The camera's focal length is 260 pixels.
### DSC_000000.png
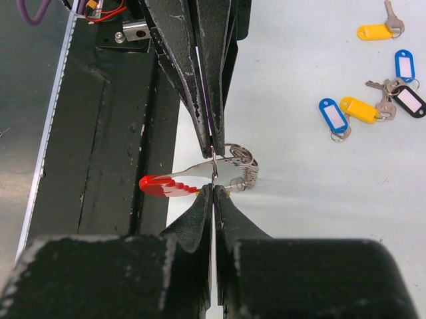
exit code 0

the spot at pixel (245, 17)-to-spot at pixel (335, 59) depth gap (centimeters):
18.8
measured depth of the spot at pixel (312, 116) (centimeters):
32.7
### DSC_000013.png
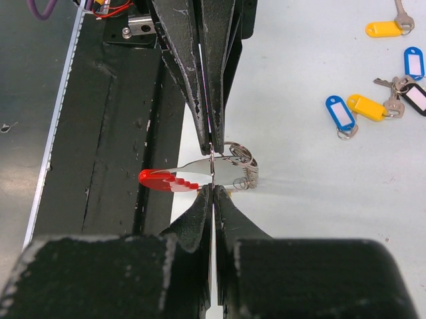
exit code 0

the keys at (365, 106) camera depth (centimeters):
31.7
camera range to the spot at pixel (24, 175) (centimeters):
32.1
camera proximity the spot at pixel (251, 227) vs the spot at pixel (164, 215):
spot at pixel (251, 227)
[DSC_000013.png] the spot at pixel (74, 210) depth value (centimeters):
30.9
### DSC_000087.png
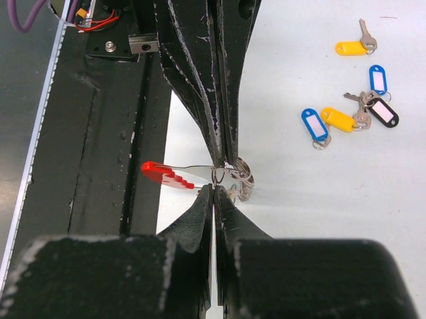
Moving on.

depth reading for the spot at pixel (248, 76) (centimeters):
36.1
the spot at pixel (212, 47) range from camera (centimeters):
12.7
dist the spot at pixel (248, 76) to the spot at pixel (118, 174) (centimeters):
21.6
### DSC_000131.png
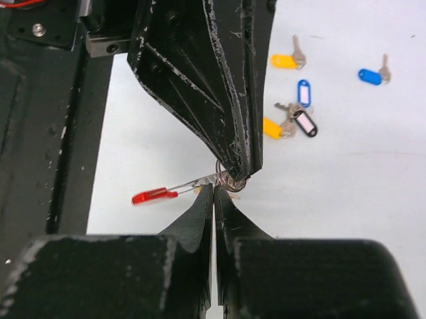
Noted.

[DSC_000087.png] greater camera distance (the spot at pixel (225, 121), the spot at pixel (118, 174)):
spot at pixel (118, 174)
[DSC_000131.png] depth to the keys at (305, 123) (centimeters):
39.8
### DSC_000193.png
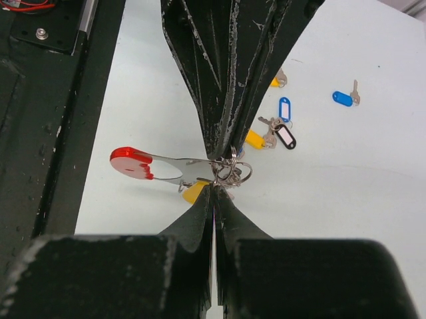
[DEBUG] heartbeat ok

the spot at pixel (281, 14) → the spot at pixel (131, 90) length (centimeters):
30.8
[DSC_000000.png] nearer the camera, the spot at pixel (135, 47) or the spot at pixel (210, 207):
spot at pixel (210, 207)
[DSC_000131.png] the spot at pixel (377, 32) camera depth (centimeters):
47.5
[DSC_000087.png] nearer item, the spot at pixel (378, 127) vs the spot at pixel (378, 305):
spot at pixel (378, 305)
